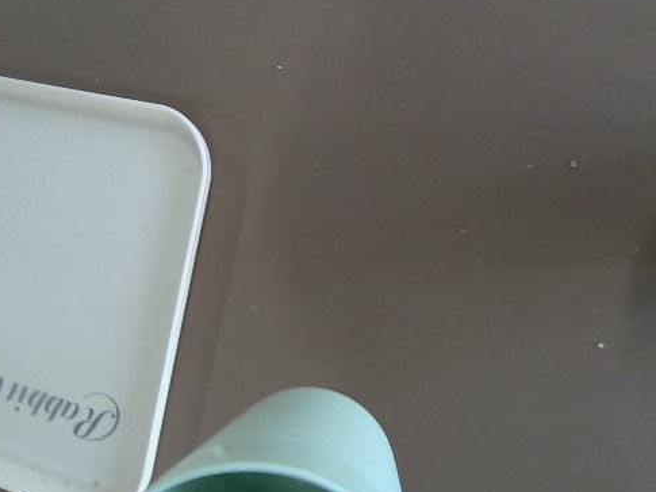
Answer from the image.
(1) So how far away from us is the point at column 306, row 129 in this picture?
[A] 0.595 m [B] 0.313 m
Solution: B
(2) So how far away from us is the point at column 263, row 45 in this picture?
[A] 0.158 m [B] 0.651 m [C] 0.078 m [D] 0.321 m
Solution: D
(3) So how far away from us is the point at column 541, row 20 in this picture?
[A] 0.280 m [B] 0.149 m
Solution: A
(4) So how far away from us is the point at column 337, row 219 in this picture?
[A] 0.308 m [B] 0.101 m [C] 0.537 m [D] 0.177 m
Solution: A
